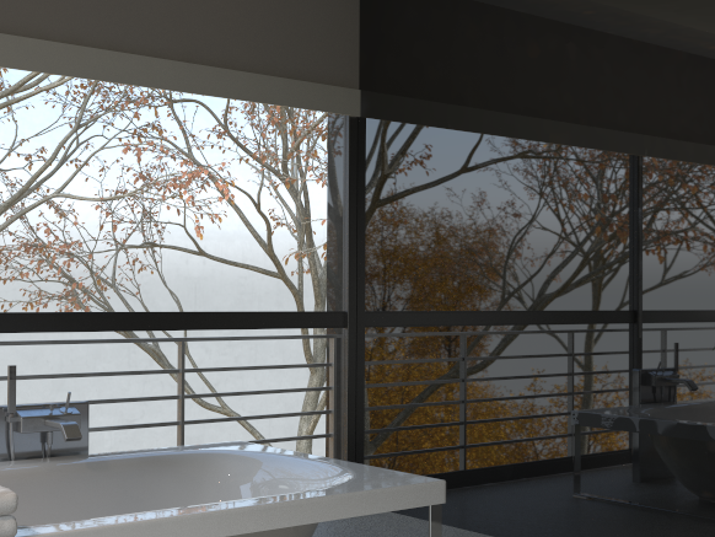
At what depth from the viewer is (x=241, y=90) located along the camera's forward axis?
18.5 feet

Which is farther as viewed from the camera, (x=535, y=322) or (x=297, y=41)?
(x=297, y=41)

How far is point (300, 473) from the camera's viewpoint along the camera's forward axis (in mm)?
4316

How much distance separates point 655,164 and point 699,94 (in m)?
0.34

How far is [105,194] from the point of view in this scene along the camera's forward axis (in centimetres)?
687

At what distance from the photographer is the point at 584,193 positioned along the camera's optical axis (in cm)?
496

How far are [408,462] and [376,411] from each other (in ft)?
1.19

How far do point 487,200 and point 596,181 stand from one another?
2.16 ft

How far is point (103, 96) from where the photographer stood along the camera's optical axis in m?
19.4

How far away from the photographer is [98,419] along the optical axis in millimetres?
6608

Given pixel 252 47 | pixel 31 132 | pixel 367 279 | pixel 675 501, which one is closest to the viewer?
pixel 675 501

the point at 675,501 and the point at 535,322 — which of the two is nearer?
the point at 675,501

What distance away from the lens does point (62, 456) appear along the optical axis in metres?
4.38

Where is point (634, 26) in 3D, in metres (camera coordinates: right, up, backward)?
(1.19, 1.04, -4.78)

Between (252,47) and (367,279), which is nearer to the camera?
(252,47)

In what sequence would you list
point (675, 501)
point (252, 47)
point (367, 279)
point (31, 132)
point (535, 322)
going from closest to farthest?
point (675, 501), point (535, 322), point (252, 47), point (367, 279), point (31, 132)

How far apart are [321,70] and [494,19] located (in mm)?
1068

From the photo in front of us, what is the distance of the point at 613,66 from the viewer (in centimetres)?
486

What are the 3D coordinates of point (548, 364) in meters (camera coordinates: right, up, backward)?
(0.88, -0.44, -5.10)

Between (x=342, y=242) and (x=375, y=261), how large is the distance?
4613mm

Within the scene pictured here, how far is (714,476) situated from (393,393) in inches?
75.7

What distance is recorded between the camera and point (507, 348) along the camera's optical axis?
5.28 meters

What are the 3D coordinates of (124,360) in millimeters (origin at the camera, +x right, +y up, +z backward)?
(-1467, -580, -6792)
